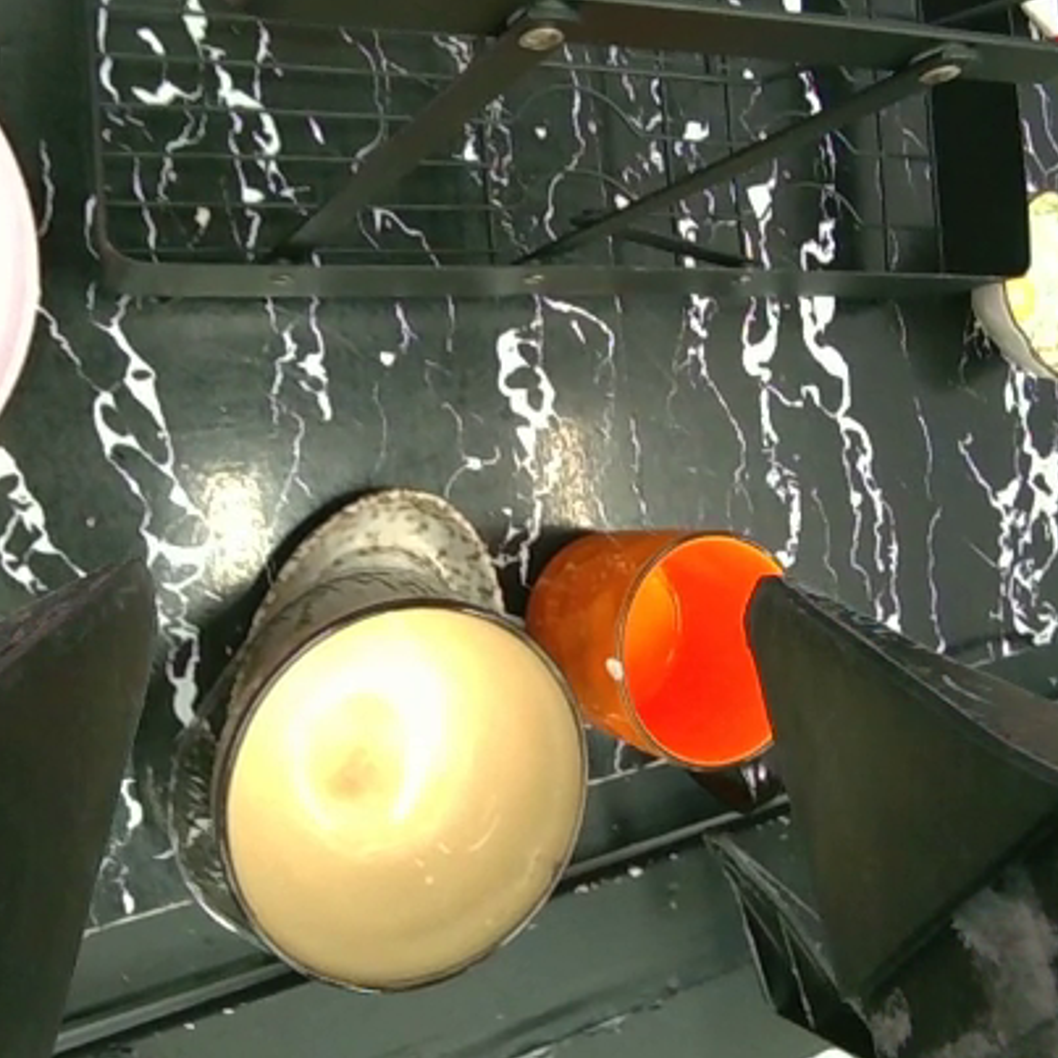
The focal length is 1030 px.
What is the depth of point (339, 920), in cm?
34.7
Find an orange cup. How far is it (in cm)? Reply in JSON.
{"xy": [657, 673], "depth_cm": 45.1}
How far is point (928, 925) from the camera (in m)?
0.09
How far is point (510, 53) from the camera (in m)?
0.19
